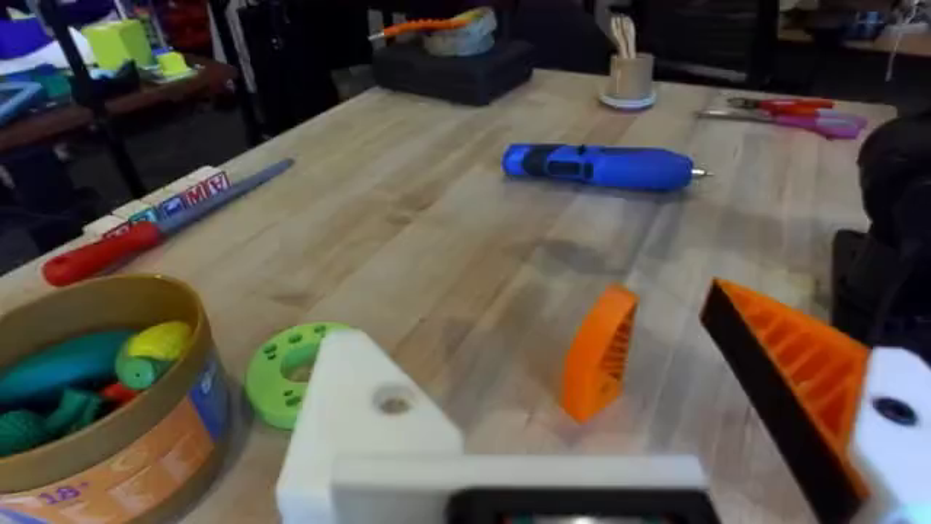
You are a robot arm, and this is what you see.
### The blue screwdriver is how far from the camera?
~57.4 cm

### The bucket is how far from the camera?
~27.9 cm

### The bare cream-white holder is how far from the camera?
~15.4 cm

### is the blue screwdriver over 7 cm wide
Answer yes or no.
No

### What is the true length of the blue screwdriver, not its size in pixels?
~23.0 cm

